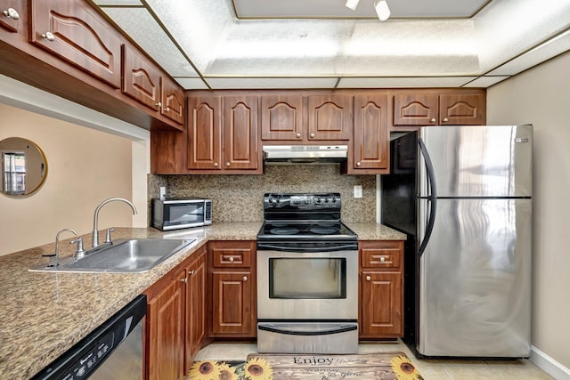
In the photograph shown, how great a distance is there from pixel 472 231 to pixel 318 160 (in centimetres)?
133

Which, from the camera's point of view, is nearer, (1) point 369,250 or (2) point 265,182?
(1) point 369,250

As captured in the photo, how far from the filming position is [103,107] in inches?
67.2

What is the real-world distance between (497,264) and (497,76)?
1.45 m

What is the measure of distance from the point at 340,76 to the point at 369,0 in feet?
1.81

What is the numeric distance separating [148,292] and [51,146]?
310cm

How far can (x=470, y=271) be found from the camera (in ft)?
6.36

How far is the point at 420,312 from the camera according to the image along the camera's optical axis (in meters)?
2.00

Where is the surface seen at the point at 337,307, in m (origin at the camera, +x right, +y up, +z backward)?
(0.40, -0.90, -2.10)

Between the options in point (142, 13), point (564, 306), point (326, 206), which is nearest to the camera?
point (142, 13)

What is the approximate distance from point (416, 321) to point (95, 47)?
2.61 metres

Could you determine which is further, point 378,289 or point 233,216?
point 233,216

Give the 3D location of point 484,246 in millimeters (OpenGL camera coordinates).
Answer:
(1400, -393, -1926)

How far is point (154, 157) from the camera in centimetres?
249

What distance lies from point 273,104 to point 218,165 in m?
0.73

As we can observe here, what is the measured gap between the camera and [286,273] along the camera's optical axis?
212 centimetres

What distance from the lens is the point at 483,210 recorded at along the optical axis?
1.91m

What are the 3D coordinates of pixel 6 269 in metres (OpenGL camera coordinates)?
(-1.29, -0.37, -1.27)

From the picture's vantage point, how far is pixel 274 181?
9.21 feet

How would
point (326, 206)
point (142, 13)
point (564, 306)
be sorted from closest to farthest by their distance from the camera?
1. point (142, 13)
2. point (564, 306)
3. point (326, 206)

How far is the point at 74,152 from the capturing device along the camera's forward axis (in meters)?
3.28

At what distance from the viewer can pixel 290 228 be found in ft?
8.14

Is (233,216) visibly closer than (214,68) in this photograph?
No
